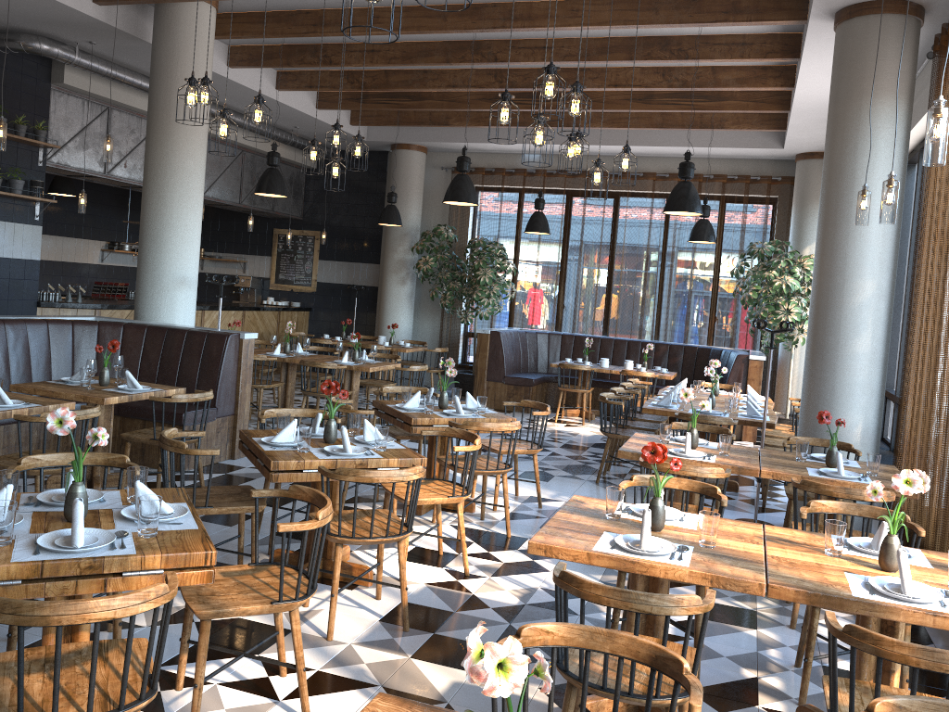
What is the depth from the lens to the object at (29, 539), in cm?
265.8
